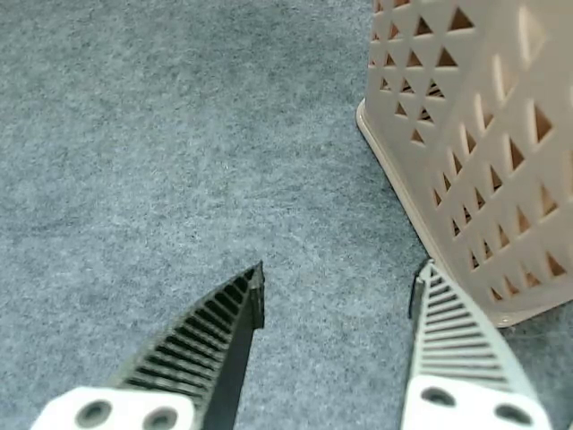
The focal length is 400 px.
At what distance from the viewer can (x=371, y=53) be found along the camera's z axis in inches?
7.28

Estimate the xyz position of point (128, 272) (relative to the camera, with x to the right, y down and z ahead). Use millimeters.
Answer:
(-84, 31, 216)

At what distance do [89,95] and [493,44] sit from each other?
245 mm

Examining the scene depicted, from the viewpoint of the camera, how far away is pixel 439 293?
10.4cm

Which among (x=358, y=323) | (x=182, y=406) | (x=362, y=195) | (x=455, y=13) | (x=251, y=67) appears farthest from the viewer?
(x=251, y=67)

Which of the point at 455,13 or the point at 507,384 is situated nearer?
the point at 507,384

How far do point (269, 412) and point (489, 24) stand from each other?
0.559 feet

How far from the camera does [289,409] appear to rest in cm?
18.3

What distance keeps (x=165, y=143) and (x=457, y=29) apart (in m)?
0.176

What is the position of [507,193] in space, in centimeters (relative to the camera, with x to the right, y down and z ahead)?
(6.7, -0.7, 12.4)

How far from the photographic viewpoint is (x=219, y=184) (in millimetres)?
231

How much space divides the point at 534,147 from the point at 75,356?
21.4cm

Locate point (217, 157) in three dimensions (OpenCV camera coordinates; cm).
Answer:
(-4.1, -3.4, 23.8)

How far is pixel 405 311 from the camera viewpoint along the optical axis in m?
0.194

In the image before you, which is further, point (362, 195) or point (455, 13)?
point (362, 195)

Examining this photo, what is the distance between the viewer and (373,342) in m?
0.191

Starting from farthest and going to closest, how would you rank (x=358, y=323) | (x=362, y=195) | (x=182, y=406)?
(x=362, y=195)
(x=358, y=323)
(x=182, y=406)

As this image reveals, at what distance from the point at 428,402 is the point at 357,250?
14.1cm

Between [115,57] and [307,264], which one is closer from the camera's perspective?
[307,264]

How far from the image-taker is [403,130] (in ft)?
0.600

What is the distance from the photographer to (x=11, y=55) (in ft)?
0.944

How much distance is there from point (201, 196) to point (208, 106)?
6.2 cm

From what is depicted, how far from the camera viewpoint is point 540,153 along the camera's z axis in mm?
103
